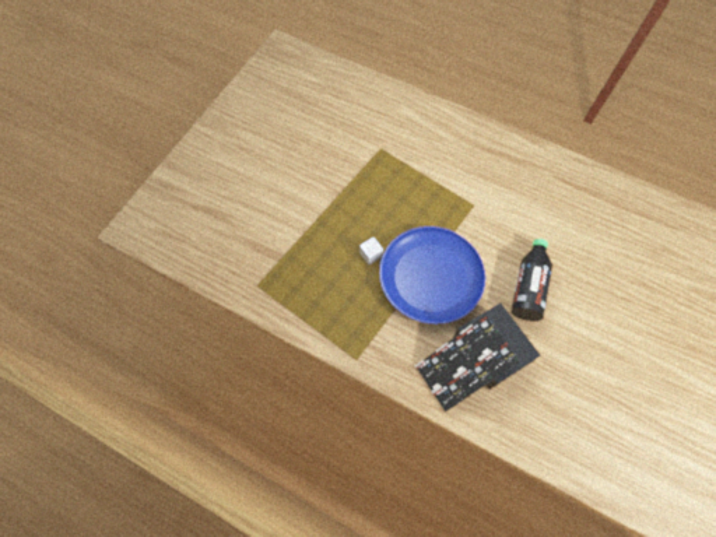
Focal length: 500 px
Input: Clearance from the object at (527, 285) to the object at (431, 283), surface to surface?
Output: Approx. 5.9 cm
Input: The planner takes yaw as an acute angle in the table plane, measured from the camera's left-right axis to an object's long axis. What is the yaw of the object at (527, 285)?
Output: Approx. 72 degrees
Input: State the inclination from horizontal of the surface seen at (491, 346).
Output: Approx. 32 degrees
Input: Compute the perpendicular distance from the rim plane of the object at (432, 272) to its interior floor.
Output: Approx. 2.3 cm
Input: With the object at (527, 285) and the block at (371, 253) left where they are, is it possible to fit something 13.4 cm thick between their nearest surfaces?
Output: Yes
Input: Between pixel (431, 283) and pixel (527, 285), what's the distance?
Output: Approx. 18.7 cm
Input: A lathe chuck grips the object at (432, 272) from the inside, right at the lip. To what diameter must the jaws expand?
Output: Approx. 20.7 cm
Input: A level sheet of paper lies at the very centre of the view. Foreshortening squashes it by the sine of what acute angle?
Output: Approx. 66 degrees
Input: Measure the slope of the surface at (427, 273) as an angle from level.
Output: Approx. 0 degrees
